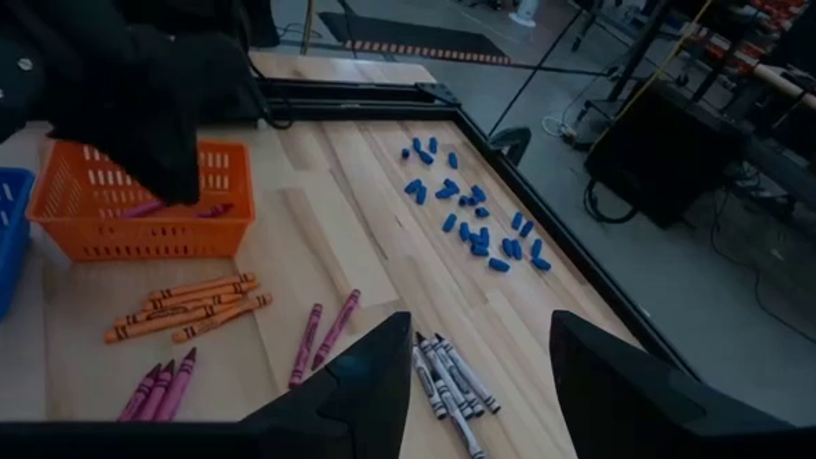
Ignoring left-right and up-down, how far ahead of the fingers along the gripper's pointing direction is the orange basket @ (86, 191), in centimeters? Roughly 30 cm
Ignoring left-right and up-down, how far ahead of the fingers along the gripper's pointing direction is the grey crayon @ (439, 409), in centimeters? Roughly 21 cm
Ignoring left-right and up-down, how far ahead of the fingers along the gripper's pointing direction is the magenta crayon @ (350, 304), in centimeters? Roughly 28 cm
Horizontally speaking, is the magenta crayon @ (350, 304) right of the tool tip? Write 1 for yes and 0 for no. 0
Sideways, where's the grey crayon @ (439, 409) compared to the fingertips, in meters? Left 0.01 m
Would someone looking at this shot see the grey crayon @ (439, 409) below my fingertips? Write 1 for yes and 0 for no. 1
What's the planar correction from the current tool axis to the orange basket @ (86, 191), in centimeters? Left 33 cm and down 4 cm
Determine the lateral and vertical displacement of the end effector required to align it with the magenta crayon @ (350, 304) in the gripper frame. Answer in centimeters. Left 9 cm and down 14 cm
